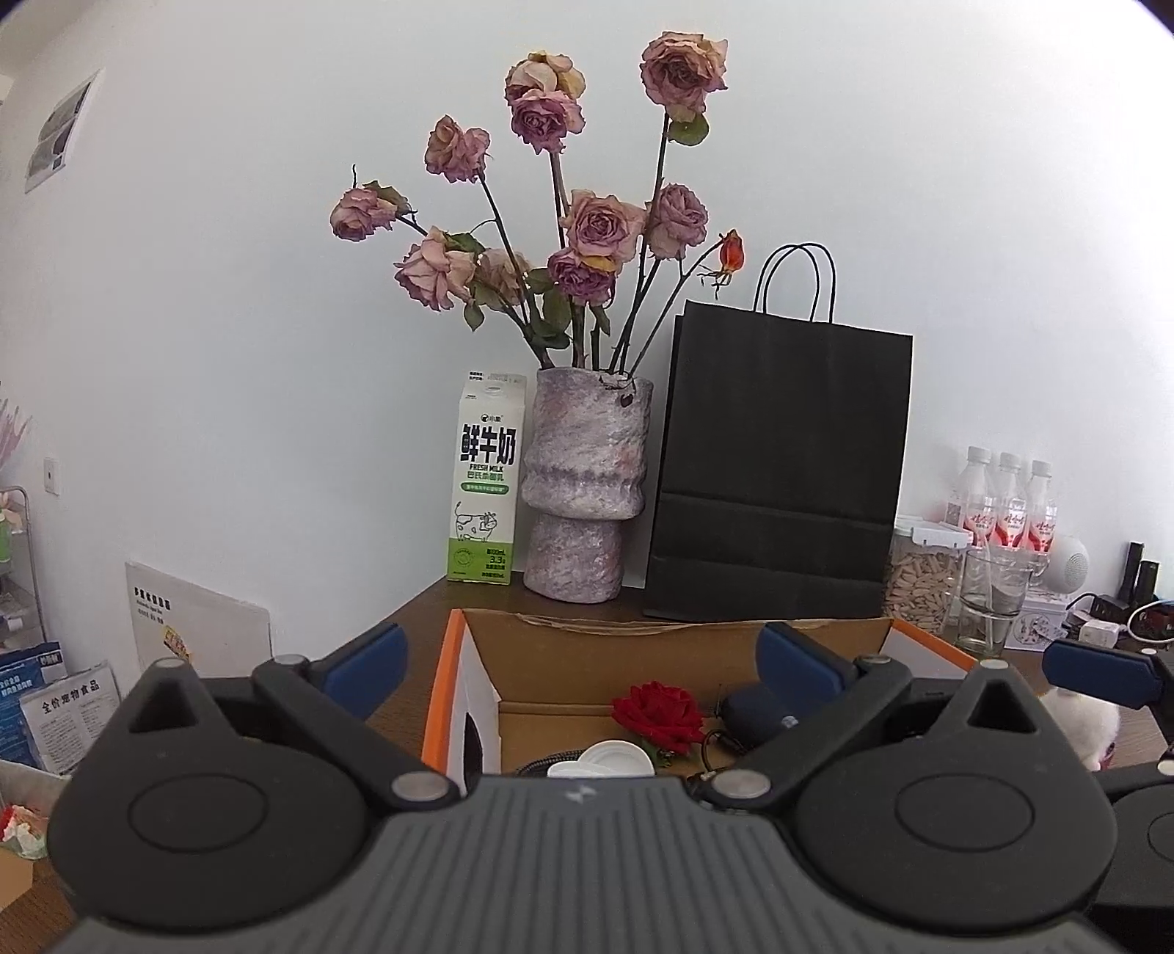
Operator: A person faces the camera. To push the red flower located at (662,713) toward the white lid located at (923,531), which way should they slide it, their right or left?
Robot: left
Operator: For a vector drawn from the white lid to the red flower located at (662,713) in image coordinates, does its horizontal component point right or left?
Robot: left
Operator: In standard image coordinates, where y grows downward, which of the red flower located at (662,713) or the white lid has the smaller y value?
Robot: the white lid
Operator: In 'the white lid is ___ the camera than the red flower located at (662,713)', which phrase, farther from or closer to, would make the sentence wrong?
Robot: closer to
